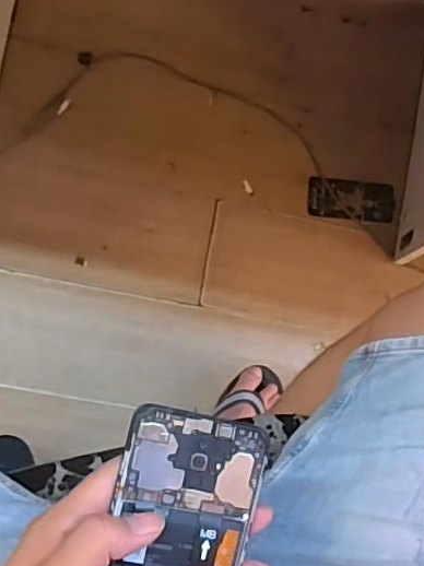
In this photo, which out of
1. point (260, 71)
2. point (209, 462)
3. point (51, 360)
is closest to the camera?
point (209, 462)

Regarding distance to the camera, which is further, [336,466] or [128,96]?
[128,96]

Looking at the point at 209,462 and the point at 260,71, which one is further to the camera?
the point at 260,71

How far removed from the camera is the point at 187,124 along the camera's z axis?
1116 mm

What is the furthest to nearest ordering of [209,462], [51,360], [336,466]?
[51,360] > [336,466] > [209,462]

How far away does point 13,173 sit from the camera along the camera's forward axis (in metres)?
1.061

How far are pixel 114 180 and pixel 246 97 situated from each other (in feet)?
0.914

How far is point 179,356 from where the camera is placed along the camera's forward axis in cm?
102.5

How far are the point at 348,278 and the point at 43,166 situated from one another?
540mm

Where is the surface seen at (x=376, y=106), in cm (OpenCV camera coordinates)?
(29.9, -31.5, 115.8)

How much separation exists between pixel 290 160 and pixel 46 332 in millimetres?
516

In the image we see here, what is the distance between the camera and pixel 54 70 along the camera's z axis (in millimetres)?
1102

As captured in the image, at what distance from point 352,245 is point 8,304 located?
0.592 m

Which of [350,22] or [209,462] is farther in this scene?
[350,22]

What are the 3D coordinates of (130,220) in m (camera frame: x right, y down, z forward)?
(-0.135, -0.102, 1.073)

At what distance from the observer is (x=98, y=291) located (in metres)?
1.048

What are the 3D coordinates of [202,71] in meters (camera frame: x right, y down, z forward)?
(-0.014, -0.362, 1.139)

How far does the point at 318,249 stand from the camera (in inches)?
42.66

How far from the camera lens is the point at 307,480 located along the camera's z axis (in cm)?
47.9

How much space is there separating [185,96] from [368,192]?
0.362m

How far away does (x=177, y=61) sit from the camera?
1.142m

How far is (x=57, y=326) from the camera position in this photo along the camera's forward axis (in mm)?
1040

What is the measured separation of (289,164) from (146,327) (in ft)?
1.254
